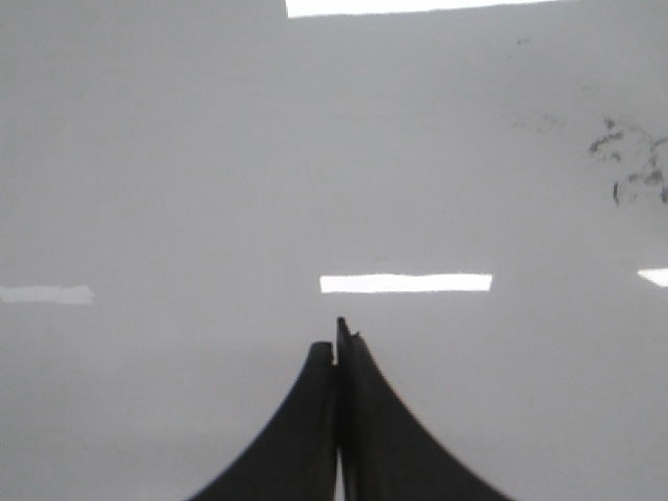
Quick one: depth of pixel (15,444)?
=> Depth: 13.5 inches.
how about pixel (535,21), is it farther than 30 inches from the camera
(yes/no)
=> no
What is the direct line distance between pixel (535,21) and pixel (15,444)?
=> ~17.8 inches
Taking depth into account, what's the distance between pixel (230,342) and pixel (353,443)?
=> roughly 11.0 inches
